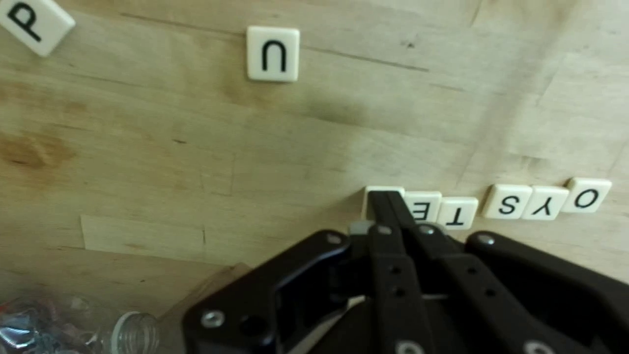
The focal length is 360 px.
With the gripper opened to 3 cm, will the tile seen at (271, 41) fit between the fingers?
yes
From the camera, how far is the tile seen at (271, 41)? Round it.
about 13 cm
